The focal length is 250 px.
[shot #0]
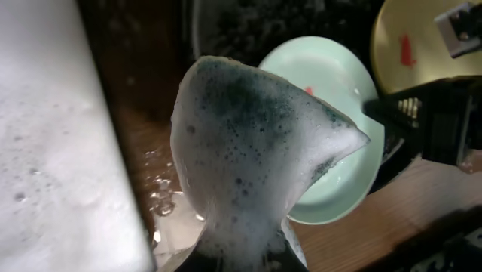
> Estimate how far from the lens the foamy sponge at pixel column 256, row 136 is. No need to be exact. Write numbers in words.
Eight centimetres
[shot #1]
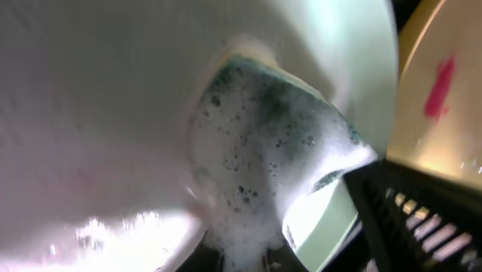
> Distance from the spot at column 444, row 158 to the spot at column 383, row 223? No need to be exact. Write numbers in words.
Eleven centimetres
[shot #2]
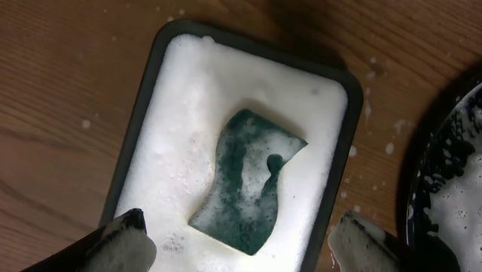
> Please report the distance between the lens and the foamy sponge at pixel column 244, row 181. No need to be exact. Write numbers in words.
Twenty-one centimetres
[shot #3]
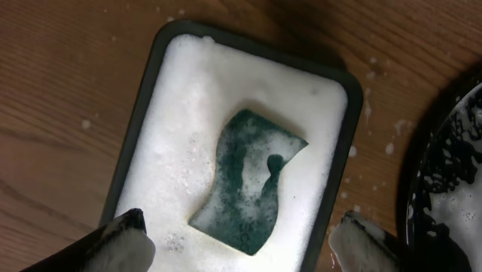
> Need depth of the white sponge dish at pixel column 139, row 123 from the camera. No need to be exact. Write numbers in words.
Twenty-one centimetres
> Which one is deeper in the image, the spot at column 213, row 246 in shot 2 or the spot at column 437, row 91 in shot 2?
The spot at column 437, row 91 in shot 2
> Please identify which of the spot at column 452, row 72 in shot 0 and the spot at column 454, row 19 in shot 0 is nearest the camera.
The spot at column 454, row 19 in shot 0
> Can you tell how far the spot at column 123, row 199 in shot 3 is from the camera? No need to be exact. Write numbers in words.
Twenty-two centimetres
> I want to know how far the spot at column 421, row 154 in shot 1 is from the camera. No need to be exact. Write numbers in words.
Seventeen centimetres
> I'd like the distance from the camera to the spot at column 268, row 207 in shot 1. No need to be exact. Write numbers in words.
Nine centimetres
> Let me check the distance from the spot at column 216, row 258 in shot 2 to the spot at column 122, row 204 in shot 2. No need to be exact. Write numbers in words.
Ten centimetres
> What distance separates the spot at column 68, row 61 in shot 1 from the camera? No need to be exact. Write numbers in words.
Seven centimetres
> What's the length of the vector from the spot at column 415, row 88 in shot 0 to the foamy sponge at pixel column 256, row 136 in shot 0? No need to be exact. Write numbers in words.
Twenty-three centimetres
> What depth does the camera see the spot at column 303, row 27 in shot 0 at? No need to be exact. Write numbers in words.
Twenty-six centimetres
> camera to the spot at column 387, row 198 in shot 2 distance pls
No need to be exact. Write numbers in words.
Twenty-six centimetres
